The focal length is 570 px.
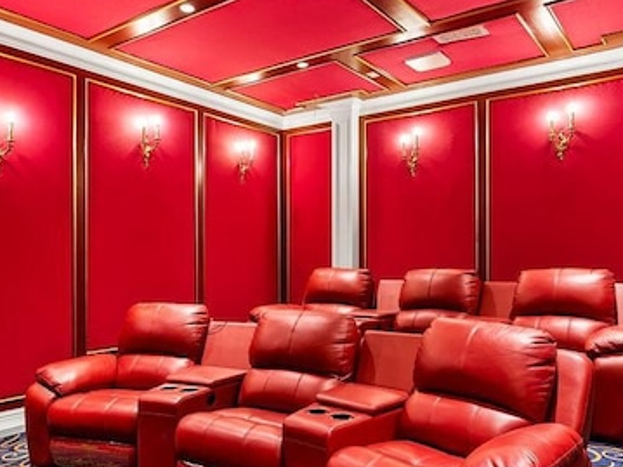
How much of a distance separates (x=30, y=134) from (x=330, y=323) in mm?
2747

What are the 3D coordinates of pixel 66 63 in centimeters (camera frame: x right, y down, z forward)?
(-189, -130, 450)

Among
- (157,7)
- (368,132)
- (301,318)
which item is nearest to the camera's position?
(301,318)

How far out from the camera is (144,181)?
506 cm

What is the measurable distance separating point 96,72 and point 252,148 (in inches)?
77.4

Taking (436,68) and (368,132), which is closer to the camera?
(436,68)

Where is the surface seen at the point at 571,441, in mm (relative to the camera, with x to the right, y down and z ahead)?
(926, 743, 1987)

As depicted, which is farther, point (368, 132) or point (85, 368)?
point (368, 132)

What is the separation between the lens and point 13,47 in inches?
163

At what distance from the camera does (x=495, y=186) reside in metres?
5.30

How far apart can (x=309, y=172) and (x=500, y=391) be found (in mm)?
4508

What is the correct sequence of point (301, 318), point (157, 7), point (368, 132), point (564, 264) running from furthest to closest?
point (368, 132), point (564, 264), point (157, 7), point (301, 318)

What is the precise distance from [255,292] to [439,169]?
7.65 feet

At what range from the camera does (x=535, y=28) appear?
14.2 feet

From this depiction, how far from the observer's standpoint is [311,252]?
21.1ft

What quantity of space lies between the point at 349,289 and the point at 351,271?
0.56ft

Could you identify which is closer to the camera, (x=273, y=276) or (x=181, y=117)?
(x=181, y=117)

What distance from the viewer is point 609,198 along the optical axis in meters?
4.76

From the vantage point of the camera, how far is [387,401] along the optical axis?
2.56 metres

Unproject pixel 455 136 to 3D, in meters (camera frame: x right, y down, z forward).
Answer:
(1.37, -0.91, 5.56)

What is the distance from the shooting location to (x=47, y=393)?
3.23m

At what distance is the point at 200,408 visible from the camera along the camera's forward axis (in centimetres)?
296

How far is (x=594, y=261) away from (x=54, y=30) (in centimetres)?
457
